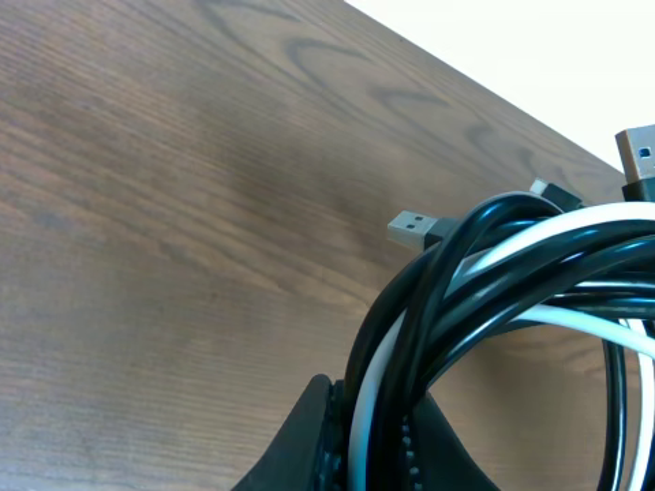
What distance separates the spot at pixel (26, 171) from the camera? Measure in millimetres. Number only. 316
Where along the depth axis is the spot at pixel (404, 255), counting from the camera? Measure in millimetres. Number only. 437
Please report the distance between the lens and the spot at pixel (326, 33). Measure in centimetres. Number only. 47.7
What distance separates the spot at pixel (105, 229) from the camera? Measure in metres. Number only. 0.327
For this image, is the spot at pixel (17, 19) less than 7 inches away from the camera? no
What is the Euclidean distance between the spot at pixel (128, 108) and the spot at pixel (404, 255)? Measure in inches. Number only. 10.7
